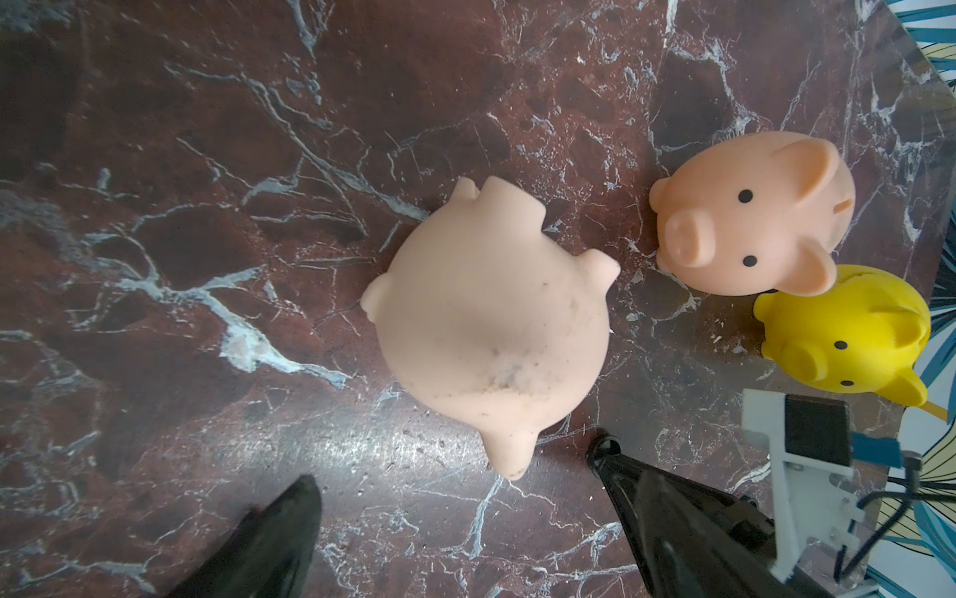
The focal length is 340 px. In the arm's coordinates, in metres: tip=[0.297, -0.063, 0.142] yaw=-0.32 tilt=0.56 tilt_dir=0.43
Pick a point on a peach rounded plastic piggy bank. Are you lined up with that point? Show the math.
Peach rounded plastic piggy bank: pixel (486, 308)
Where the gripper would land: (424, 412)
Gap right in the picture ≈ 0.017 m
Gap up in the picture ≈ 0.044 m
Picture right, in the arm's axes = (cos(yaw), sin(yaw)) = (cos(-0.32), sin(-0.32)) = (0.949, -0.315)
Picture up, in the arm's axes = (-sin(yaw), cos(yaw)) = (0.315, 0.949)
Move = gap right × picture right + gap up × picture up = 0.017 × (0.949, -0.315) + 0.044 × (0.315, 0.949) = (0.030, 0.036) m
Target = tip + move = (0.297, -0.063) + (0.030, 0.036) = (0.327, -0.027) m
Distance to move = √(0.030² + 0.036²) = 0.047 m
Lined up (within 0.02 m)? 0.047 ≥ 0.02, so no
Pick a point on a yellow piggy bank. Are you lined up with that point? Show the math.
Yellow piggy bank: pixel (848, 339)
Where the gripper would land: (424, 412)
Gap right in the picture ≈ 0.355 m
Gap up in the picture ≈ 0.001 m
Picture right, in the arm's axes = (cos(yaw), sin(yaw)) = (cos(-0.32), sin(-0.32)) = (0.949, -0.315)
Picture up, in the arm's axes = (-sin(yaw), cos(yaw)) = (0.315, 0.949)
Move = gap right × picture right + gap up × picture up = 0.355 × (0.949, -0.315) + 0.001 × (0.315, 0.949) = (0.337, -0.111) m
Target = tip + move = (0.297, -0.063) + (0.337, -0.111) = (0.634, -0.174) m
Distance to move = √(0.337² + (-0.111)²) = 0.355 m
Lined up (within 0.02 m)? 0.355 ≥ 0.02, so no
